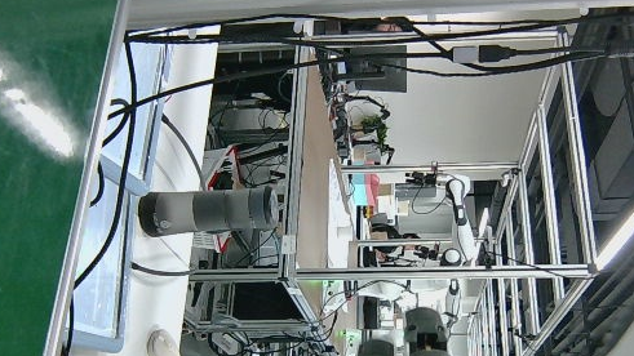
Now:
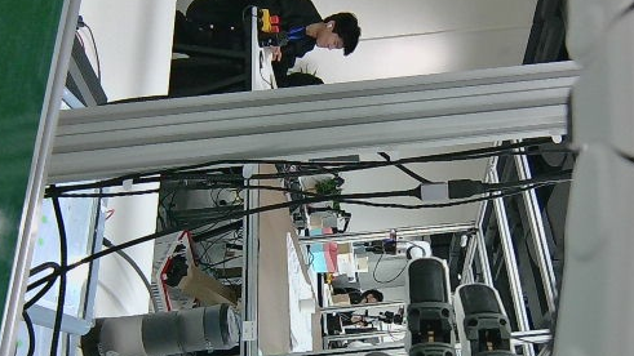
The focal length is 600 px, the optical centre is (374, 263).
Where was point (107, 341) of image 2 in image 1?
[162, 211]
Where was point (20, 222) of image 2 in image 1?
[115, 16]
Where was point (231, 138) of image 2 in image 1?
out of view
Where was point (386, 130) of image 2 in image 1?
out of view
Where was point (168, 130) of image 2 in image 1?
out of view
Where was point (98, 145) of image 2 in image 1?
out of view
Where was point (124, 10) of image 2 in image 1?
out of view
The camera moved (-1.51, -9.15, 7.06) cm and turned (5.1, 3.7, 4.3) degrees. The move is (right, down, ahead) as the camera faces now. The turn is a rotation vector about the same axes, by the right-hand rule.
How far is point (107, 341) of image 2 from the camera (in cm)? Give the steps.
Match in image 1: (162, 211)
Lens distortion: small
With the camera's turn undone = (162, 211) rotated by (-5.1, -3.7, -4.3) degrees = (117, 282)
Shift in y = 282 - 341 = -59 px
Pixels from centre = 282 - 263 = 19 px
Depth = (focal length * move down - pixels from centre * move ahead) / shift = (600 * (-9.15) - 19 * 7.06) / (-59) = (-5490 - 134.14) / (-59) = -5624.14 / (-59) = 95.3 cm
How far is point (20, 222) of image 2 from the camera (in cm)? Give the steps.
Match in image 1: (115, 16)
Lens distortion: small
With the camera's turn undone = (115, 16) rotated by (-5.1, -3.7, -4.3) degrees = (61, 91)
Shift in y = 91 - 222 = -131 px
Pixels from centre = 91 - 263 = -172 px
Depth = (focal length * move down - pixels from centre * move ahead) / shift = (600 * (-9.15) - (-172) * 7.06) / (-131) = (-5490 - (-1214.32)) / (-131) = -4275.68 / (-131) = 32.6 cm
